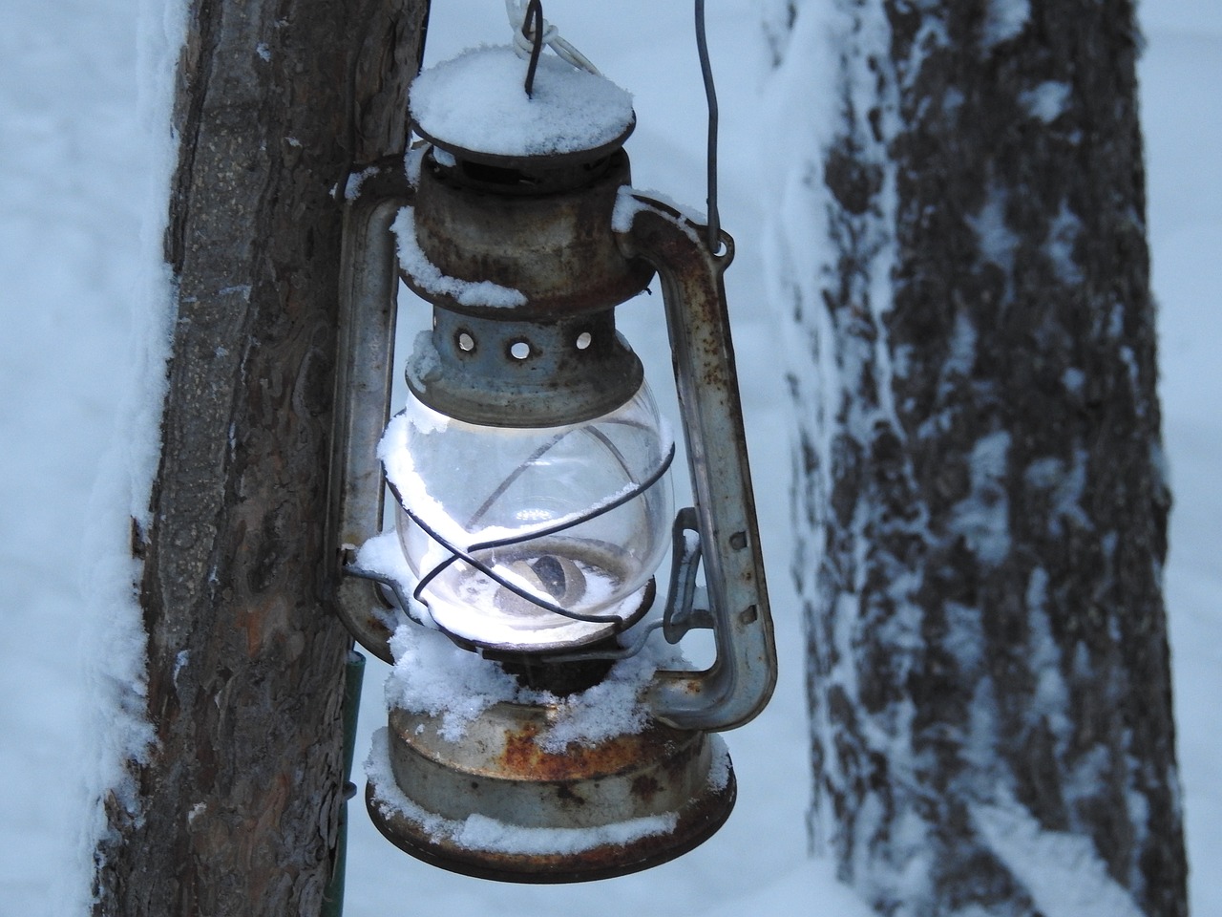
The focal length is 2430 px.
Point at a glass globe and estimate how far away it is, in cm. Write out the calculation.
Location: (532, 522)
Edges: (397, 515), (668, 527)
Apparent size = √((668 − 397)² + (527 − 515)²) = 271 px
Real size ≈ 8.7 cm
Distance from the camera = focal length × real size ÷ apparent size = 2430 × 8.7 ÷ 271 = 78.0 cm
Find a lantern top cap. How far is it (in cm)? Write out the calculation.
Location: (512, 117)
Edges: (412, 98), (634, 120)
Apparent size = √((634 − 412)² + (120 − 98)²) = 223 px
Real size ≈ 6.5 cm
Distance from the camera = focal length × real size ÷ apparent size = 2430 × 6.5 ÷ 223 = 70.8 cm
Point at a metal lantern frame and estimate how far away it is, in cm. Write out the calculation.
Location: (718, 535)
Edges: (540, 15), (607, 871)
Apparent size = √((607 − 540)² + (871 − 15)²) = 859 px
Real size ≈ 26.3 cm
Distance from the camera = focal length × real size ÷ apparent size = 2430 × 26.3 ÷ 859 = 74.4 cm
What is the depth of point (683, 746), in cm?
77.6
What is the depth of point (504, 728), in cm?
76.7
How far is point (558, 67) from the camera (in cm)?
72.1
